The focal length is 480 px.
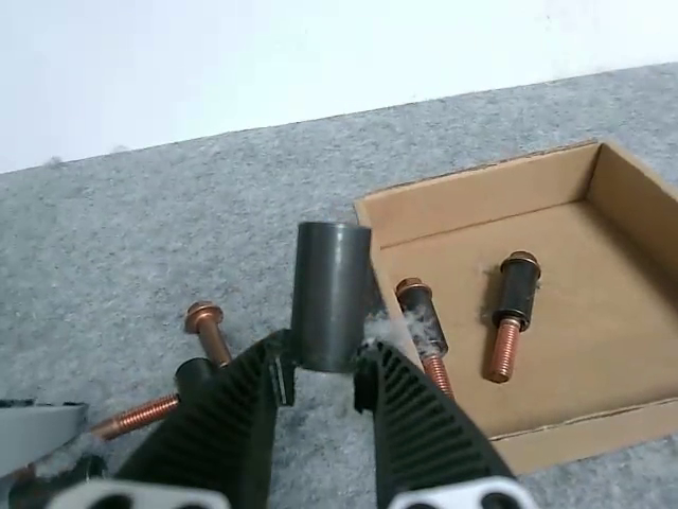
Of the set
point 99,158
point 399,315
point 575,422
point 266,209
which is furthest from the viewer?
point 99,158

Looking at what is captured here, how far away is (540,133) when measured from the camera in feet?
1.23

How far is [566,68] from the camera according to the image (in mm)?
433

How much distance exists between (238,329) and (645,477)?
0.20 metres

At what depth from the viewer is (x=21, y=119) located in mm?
418

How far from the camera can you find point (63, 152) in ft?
1.45

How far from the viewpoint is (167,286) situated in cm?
29.8

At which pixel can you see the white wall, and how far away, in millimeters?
(317,64), 411 millimeters

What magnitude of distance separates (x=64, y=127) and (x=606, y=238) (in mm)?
442

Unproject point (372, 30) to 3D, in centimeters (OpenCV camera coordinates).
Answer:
(1.8, -18.6, 39.8)

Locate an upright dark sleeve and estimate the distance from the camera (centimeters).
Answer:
(329, 295), 12.3 centimeters

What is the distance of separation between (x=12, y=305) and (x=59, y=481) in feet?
0.51

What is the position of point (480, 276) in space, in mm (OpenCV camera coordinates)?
(72, 12, 267)

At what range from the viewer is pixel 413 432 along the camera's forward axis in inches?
3.59

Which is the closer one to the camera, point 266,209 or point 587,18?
point 266,209

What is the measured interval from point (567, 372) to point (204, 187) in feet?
0.95

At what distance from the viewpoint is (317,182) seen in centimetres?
36.3

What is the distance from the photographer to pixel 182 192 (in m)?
0.38

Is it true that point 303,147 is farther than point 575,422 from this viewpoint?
Yes
